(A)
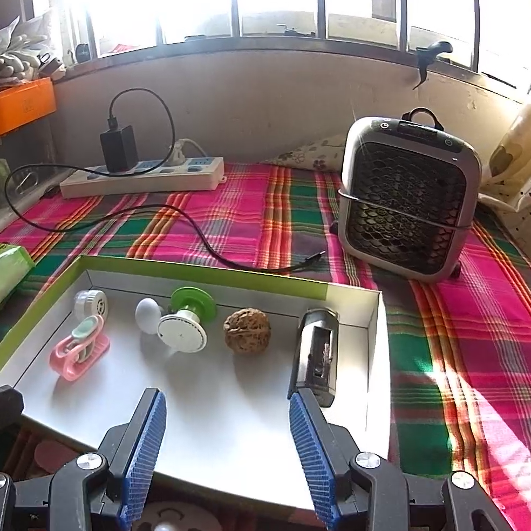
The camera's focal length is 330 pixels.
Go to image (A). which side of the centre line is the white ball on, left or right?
left
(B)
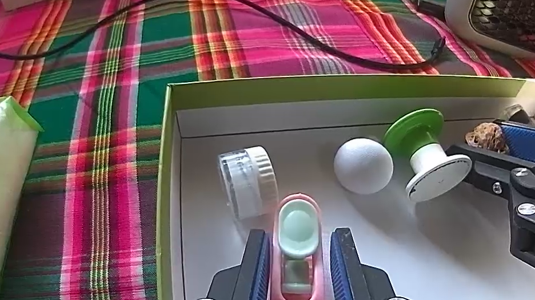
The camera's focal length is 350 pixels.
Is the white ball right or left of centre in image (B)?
right
